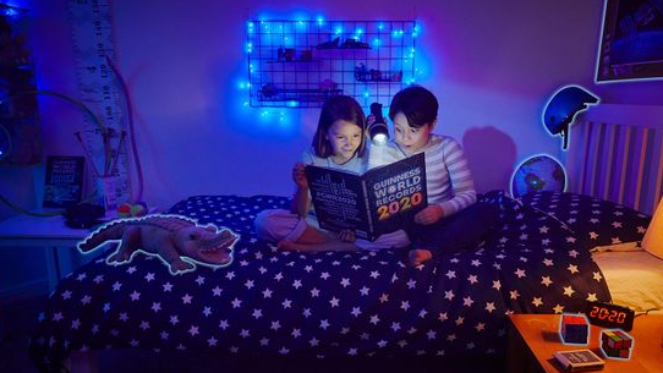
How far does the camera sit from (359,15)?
2557 millimetres

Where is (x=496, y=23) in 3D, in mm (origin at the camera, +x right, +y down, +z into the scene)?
(879, -869, 2569)

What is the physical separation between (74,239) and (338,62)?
1.56 m

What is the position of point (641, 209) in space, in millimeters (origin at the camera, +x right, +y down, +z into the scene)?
(1306, 98, 2002)

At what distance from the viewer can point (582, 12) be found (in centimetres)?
255

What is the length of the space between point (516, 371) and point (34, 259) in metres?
2.46

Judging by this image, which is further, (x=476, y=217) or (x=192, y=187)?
(x=192, y=187)

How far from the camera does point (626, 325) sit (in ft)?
4.43

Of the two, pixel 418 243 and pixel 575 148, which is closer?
pixel 418 243

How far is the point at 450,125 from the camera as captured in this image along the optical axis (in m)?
2.69

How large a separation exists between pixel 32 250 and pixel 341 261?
189cm

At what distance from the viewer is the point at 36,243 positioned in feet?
7.08

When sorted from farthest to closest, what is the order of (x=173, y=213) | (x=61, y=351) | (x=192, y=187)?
(x=192, y=187), (x=173, y=213), (x=61, y=351)

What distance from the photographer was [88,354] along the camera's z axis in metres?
1.58

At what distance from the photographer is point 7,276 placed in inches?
100

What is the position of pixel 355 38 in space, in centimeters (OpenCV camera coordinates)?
(13, -78, 256)

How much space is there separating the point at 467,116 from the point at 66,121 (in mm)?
2193

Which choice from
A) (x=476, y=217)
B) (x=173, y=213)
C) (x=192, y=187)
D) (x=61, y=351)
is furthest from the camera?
(x=192, y=187)

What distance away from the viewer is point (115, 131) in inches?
105

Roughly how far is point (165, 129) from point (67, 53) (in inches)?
24.4

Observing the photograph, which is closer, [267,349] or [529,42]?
[267,349]

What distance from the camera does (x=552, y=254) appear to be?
163 centimetres

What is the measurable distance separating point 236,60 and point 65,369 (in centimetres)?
167
